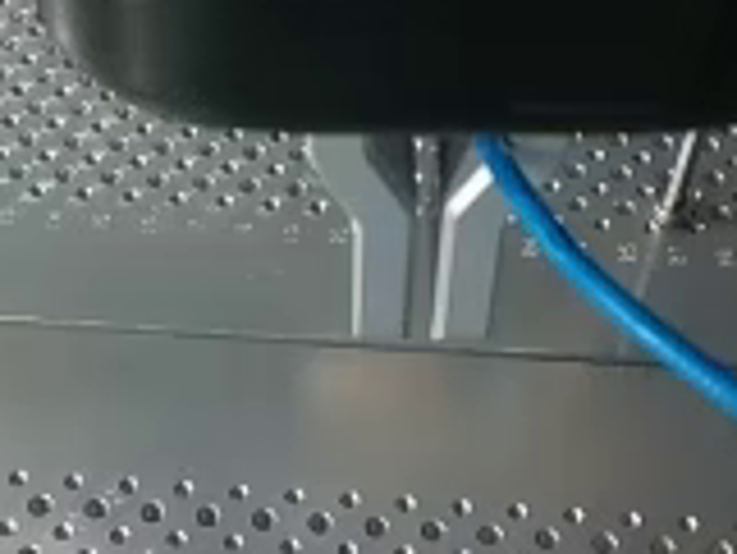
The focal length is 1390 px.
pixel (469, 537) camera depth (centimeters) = 49.3
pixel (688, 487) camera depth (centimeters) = 51.1
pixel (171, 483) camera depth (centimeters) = 50.0
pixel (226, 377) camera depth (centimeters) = 53.0
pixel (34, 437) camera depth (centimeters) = 50.9
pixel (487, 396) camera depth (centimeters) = 53.1
